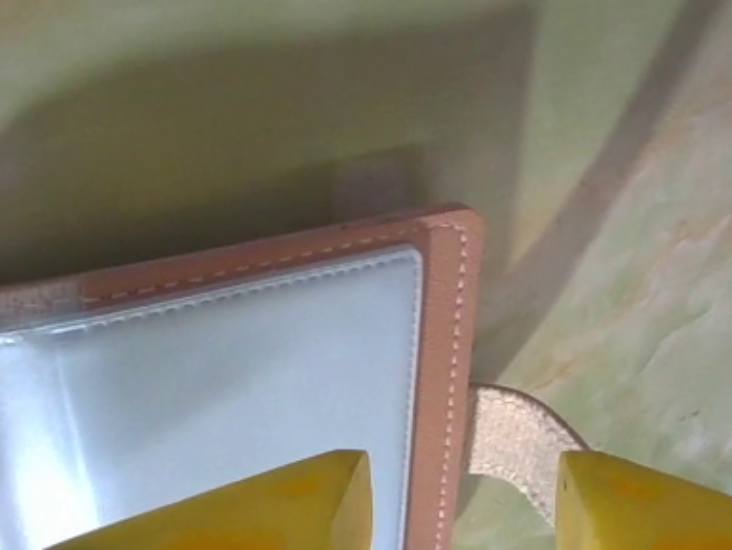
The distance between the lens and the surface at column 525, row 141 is 13 cm.
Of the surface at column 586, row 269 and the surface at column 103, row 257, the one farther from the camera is the surface at column 586, row 269.
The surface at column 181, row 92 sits 10 cm from the camera.
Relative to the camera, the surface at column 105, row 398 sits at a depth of 10 cm.
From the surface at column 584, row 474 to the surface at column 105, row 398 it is 6 cm.
